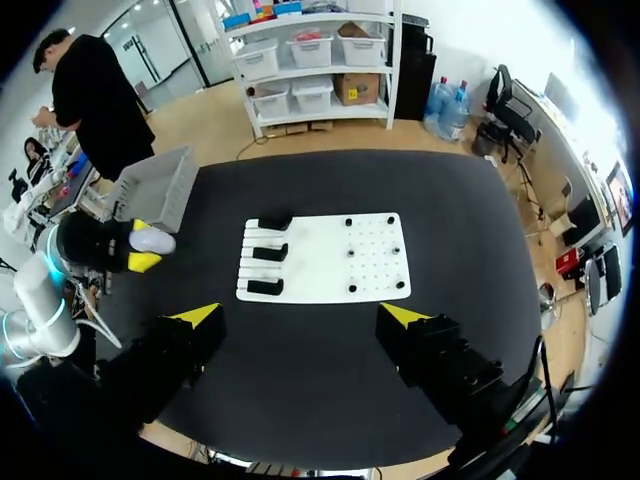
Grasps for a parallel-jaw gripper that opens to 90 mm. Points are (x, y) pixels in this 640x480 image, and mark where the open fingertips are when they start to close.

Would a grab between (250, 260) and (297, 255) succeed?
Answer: Yes

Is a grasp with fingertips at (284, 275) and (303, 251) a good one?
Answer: No

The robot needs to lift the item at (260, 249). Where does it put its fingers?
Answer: [[272, 267], [274, 245]]

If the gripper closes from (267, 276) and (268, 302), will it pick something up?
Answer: Yes

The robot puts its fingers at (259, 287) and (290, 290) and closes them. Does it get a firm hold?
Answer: No

